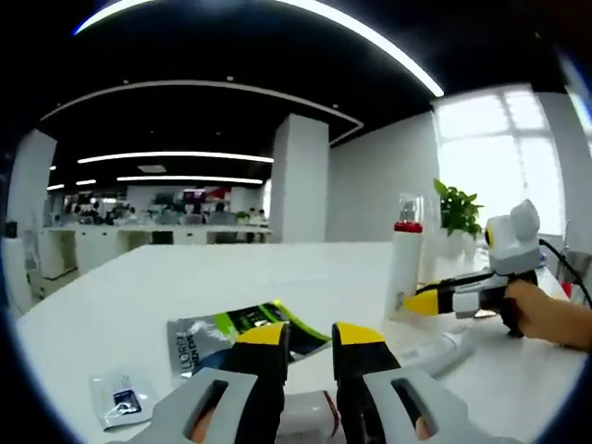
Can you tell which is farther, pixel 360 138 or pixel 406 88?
pixel 360 138

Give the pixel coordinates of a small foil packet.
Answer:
(117, 400)

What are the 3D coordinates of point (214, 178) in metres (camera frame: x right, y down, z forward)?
(-2.374, -1.423, 4.556)

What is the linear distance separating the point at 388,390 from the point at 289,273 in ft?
1.377

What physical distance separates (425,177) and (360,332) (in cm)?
269.8

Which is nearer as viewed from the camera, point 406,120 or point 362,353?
point 362,353

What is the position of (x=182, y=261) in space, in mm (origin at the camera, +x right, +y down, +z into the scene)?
(-349, 78, 475)

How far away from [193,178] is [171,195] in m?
0.729

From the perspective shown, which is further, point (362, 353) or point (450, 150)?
point (450, 150)

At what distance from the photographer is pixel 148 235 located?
1.900m

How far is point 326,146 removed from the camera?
2971 millimetres

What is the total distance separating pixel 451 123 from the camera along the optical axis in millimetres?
1700

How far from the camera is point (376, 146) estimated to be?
2.907 metres

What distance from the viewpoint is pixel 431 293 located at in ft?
0.593

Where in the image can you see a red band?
(335, 415)

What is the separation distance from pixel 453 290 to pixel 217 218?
12.373ft

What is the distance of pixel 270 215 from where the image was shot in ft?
10.312

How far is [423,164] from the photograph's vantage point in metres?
2.172

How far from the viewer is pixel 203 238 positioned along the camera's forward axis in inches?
78.84
